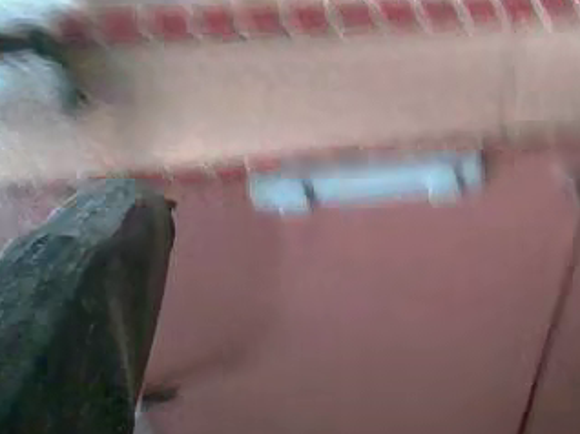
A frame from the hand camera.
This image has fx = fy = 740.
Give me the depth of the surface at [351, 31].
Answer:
13.0 inches.
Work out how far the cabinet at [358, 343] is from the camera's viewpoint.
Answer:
22.1 inches.
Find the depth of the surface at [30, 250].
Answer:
2.9 inches.
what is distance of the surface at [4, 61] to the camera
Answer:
11.3 inches.
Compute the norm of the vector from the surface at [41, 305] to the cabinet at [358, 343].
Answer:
20.0 inches.
